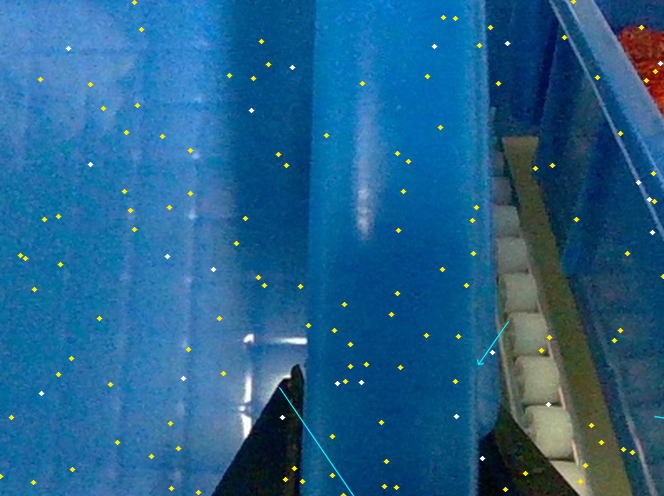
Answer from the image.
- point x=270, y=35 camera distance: 24 cm
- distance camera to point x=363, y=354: 7 cm
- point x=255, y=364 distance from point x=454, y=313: 16 cm
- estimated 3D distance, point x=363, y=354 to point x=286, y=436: 2 cm
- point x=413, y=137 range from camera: 7 cm
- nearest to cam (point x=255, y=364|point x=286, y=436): point x=286, y=436
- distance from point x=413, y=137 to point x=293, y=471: 4 cm
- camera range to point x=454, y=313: 7 cm
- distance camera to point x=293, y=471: 8 cm
